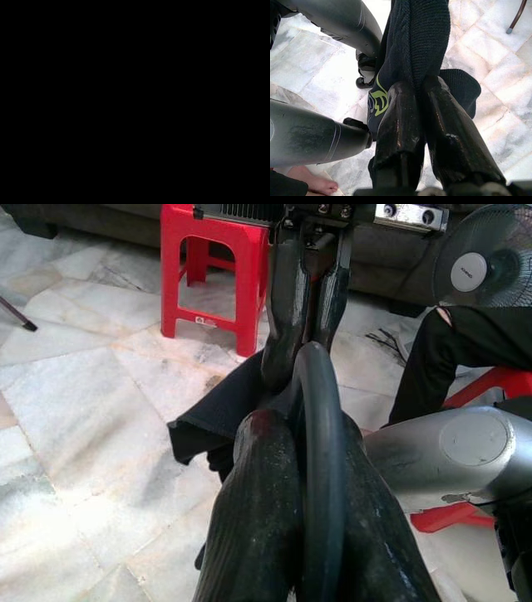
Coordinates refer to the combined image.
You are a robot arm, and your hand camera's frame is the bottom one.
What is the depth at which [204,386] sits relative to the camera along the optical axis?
107.3 cm

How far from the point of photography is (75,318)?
1.153 meters

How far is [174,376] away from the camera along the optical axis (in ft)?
3.532

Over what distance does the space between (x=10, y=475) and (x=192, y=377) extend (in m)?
0.544

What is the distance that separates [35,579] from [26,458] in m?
0.306

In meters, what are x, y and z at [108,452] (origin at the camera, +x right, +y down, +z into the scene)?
(-0.438, 0.137, 0.907)

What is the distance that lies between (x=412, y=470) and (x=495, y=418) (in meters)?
0.089

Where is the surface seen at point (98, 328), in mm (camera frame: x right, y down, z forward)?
(-584, -256, 1143)

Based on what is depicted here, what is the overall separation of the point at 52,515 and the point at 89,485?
3.99 inches

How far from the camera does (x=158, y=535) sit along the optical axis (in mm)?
810

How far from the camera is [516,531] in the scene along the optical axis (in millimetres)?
265

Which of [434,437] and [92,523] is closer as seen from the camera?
[434,437]

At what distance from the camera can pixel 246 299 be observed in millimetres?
1071

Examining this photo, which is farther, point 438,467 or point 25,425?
point 25,425

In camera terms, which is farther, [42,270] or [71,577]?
[42,270]

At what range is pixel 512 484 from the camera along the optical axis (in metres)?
0.272

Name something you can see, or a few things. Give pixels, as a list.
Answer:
- red stool [213, 273]

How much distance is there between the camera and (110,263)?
134.1 centimetres
